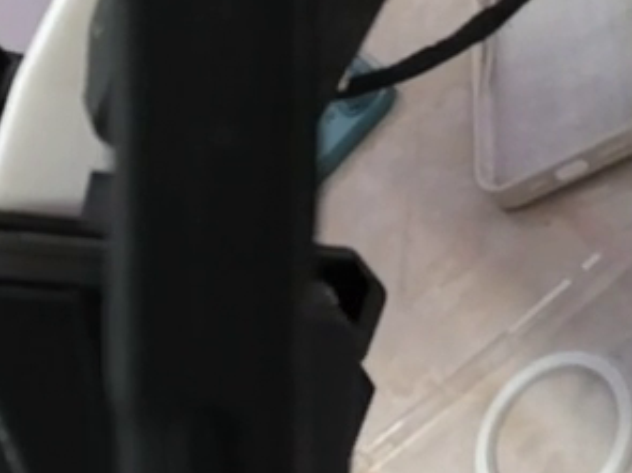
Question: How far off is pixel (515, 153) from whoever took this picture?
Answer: About 15.8 inches

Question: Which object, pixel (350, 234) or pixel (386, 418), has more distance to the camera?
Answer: Pixel (350, 234)

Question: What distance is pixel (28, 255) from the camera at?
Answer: About 6.6 inches

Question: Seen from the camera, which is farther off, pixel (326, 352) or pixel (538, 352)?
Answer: Pixel (538, 352)

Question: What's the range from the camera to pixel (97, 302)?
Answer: About 6.4 inches

